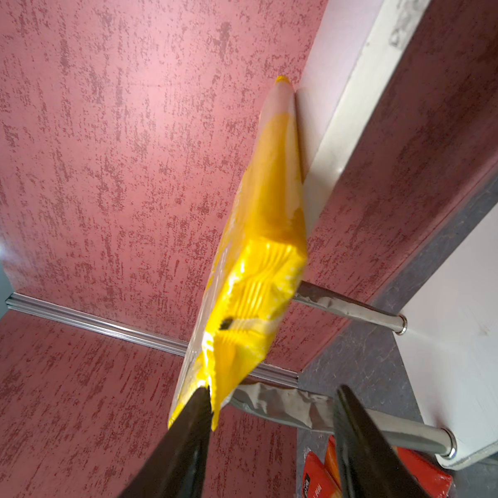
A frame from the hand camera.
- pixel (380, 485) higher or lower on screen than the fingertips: lower
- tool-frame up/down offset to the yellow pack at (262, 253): up by 0.048 m
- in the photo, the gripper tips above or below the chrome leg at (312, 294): below
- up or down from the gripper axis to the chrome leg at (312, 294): down
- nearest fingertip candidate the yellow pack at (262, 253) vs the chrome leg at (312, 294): the yellow pack
